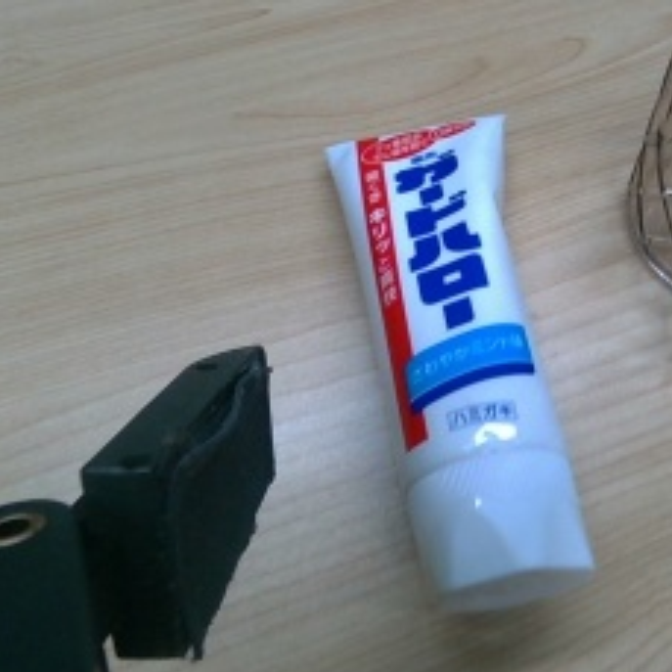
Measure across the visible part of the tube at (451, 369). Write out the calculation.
True size ≈ 3.5 cm
Edges: (389, 382), (533, 353)
Apparent size = sqrt((533 - 389)^2 + (382 - 353)^2) = 147 px
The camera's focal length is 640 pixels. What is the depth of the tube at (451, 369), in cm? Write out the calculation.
Depth = focal length * true size / apparent size = 640 * 3.5 / 147 = 15.2 cm
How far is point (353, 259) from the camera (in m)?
0.205
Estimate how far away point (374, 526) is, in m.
0.166
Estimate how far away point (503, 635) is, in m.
0.154
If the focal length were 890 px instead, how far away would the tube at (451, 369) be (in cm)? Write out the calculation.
Depth = focal length * true size / apparent size = 890 * 3.5 / 147 = 21.2 cm
